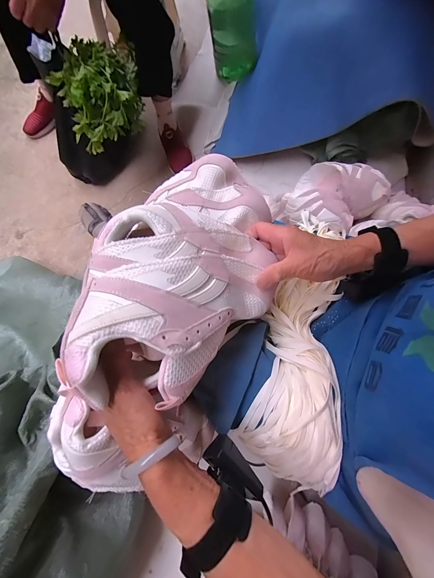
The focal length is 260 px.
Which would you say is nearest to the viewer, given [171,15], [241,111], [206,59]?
[171,15]

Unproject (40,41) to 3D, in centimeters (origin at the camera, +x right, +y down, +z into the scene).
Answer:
(-44.9, -63.2, 65.5)

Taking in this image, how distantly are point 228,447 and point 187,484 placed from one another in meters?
0.074

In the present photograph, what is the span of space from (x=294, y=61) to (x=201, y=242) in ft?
3.877

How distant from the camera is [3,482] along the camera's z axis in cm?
46.1

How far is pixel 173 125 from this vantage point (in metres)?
0.863

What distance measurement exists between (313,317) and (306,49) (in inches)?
43.26

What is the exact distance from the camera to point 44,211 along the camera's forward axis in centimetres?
89.1

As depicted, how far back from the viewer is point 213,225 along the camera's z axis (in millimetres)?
305

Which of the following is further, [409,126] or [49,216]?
[49,216]

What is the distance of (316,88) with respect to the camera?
109.3 centimetres

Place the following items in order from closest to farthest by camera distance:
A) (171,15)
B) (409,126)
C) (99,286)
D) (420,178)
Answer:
(99,286) < (409,126) < (420,178) < (171,15)

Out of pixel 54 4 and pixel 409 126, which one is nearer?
pixel 54 4

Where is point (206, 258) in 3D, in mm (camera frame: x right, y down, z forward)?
(-10, -32, 265)

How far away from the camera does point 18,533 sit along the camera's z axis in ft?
1.191

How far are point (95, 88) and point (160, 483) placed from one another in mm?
775

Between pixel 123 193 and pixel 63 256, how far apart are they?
292 millimetres

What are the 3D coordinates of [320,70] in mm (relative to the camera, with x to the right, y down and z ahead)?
(403, -853, 1004)

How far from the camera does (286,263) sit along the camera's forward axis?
0.290 metres

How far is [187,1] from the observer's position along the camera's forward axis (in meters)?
1.190

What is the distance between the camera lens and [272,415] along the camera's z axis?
1.073 feet

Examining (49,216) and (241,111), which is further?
(241,111)

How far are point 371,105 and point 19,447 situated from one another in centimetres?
162.0
